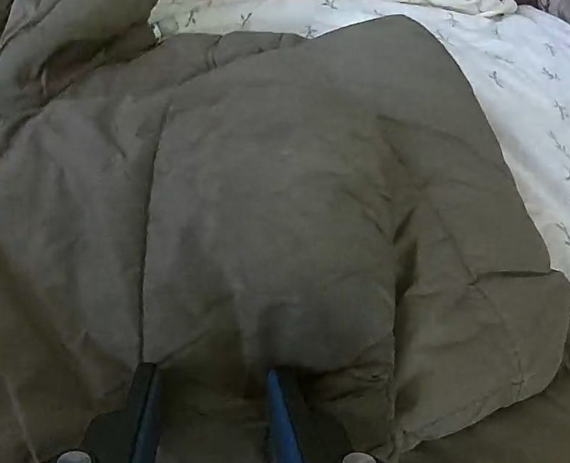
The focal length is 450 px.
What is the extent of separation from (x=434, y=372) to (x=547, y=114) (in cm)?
25.7

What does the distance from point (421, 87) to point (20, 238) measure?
16.6 cm

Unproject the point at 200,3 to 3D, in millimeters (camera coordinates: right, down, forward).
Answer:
(-68, -204, 356)

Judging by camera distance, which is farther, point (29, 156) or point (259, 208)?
point (29, 156)

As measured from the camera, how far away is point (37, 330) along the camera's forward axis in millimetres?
114

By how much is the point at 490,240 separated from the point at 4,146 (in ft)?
0.62

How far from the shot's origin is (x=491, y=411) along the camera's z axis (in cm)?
11.8

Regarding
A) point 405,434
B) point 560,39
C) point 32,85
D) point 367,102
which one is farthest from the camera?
point 560,39

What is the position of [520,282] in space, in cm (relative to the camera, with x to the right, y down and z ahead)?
(8.0, 1.5, 13.6)

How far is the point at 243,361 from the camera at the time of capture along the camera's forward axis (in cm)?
11.4

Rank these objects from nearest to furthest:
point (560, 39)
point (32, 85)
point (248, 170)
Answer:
point (248, 170), point (32, 85), point (560, 39)

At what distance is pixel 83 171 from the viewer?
0.14m

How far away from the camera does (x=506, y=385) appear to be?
0.387ft

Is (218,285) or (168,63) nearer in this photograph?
(218,285)

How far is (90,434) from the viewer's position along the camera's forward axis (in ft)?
0.27

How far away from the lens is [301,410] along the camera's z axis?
0.309 ft

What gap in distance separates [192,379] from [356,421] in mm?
46

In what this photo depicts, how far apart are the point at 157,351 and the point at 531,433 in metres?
0.12

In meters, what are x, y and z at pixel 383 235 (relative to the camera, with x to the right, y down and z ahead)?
(0.028, 0.001, 0.126)

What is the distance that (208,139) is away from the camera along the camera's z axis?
5.80 inches

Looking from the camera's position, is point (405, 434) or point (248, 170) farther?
point (248, 170)

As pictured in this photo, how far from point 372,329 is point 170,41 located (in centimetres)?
23.0

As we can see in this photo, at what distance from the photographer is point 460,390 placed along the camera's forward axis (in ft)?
0.38
